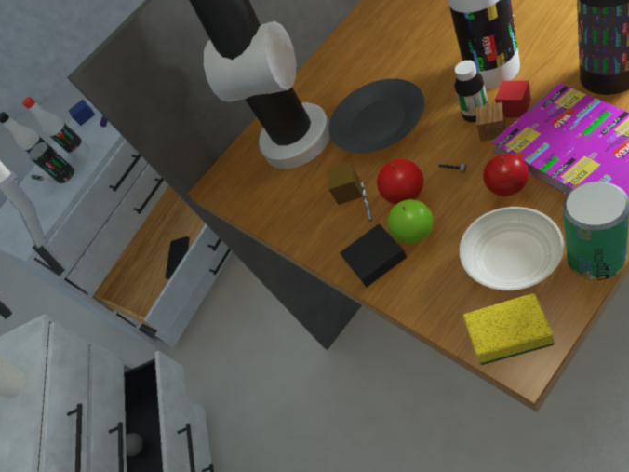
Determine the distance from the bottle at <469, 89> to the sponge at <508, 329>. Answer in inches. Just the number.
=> 15.3
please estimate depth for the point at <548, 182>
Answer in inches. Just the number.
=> 31.6
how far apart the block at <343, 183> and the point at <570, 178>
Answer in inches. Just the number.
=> 13.0
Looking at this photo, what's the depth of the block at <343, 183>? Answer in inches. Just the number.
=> 35.5
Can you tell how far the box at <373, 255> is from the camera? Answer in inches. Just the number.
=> 32.5
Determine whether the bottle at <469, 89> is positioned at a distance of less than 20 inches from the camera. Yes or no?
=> No.
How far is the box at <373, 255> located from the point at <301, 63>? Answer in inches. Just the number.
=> 22.0
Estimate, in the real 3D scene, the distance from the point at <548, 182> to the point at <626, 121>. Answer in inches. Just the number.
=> 5.1
